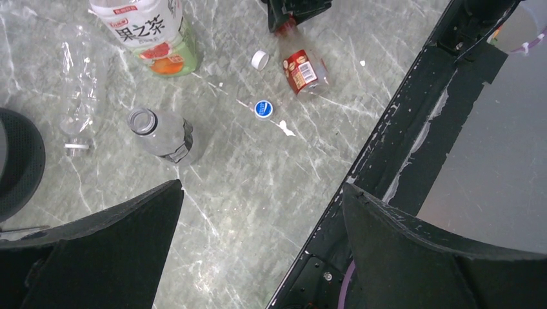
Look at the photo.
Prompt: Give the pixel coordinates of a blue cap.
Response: (262,109)

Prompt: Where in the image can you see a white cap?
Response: (259,60)

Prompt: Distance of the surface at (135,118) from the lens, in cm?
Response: 30.7 cm.

